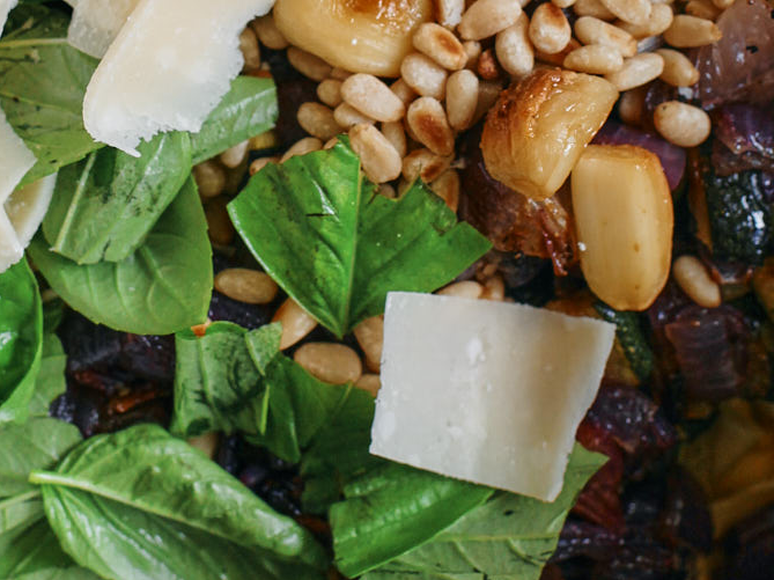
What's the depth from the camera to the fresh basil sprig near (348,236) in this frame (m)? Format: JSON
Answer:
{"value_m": 0.352}
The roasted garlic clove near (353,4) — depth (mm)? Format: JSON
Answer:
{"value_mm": 351}
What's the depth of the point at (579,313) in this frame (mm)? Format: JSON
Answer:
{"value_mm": 362}
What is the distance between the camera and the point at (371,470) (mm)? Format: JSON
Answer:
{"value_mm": 357}
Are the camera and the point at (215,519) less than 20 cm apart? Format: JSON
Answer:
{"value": false}
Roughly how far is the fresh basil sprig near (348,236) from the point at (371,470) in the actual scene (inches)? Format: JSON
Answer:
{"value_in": 1.5}
